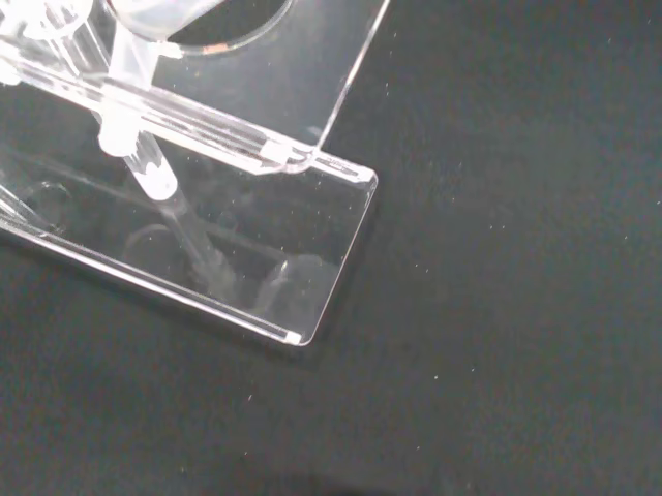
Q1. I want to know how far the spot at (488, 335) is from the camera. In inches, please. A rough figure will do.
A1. approx. 12 inches

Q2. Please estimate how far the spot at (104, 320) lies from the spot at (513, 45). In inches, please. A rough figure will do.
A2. approx. 10 inches

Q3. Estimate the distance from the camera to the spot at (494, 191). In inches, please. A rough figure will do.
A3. approx. 13 inches

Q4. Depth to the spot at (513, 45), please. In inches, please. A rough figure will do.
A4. approx. 14 inches

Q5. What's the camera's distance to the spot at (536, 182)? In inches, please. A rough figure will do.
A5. approx. 13 inches

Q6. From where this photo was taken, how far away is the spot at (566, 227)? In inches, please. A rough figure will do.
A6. approx. 12 inches

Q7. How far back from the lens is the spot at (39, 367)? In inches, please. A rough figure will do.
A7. approx. 11 inches

